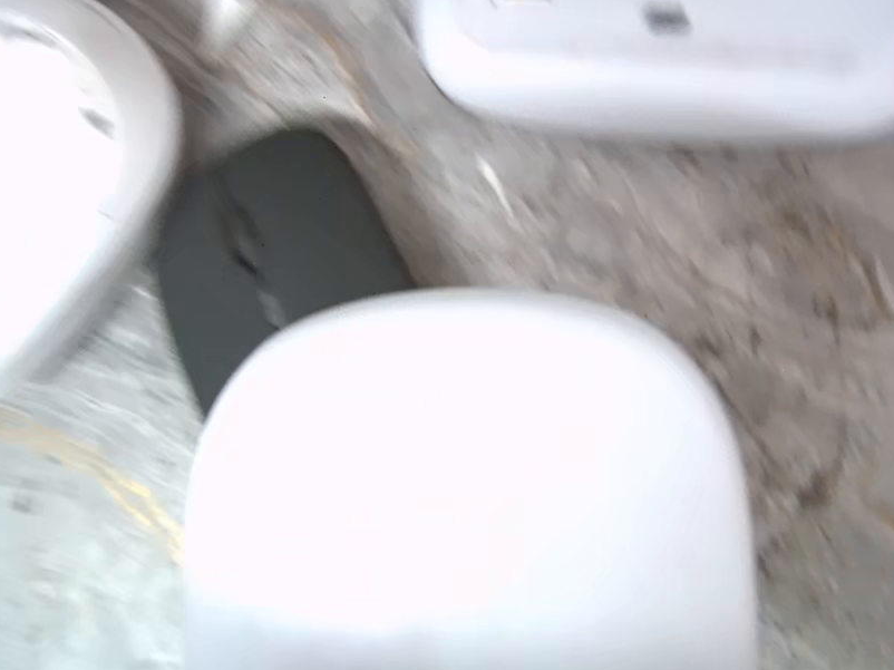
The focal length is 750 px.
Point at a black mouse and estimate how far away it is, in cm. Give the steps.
Location: (274, 242)
Opposite edges: (165, 316), (367, 192)
Apparent span = sqrt((367 - 165)**2 + (316 - 192)**2) = 237 px
True span ~ 5.4 cm
Distance = focal length * true span / apparent span = 750 * 5.4 / 237 = 17.1 cm
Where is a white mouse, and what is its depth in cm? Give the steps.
Location: (453, 414)
Opposite edges: (186, 634), (755, 634)
Apparent span = 755 - 186 = 569 px
True span ~ 5.4 cm
Distance = focal length * true span / apparent span = 750 * 5.4 / 569 = 7.1 cm
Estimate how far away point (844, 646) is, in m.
0.166
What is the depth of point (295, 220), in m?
0.169
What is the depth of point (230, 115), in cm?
19.8
